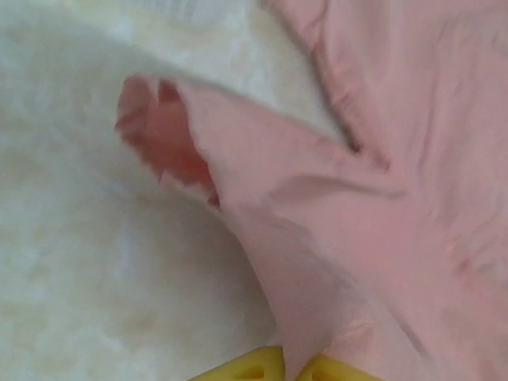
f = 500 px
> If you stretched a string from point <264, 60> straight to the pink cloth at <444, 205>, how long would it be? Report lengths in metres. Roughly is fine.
0.20
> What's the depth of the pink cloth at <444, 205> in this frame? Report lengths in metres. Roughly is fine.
0.42
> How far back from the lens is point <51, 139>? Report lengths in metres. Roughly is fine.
0.34
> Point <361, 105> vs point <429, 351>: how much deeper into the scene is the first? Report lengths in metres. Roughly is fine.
0.06
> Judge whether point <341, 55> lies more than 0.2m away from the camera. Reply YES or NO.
YES
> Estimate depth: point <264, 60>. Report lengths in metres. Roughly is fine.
0.42
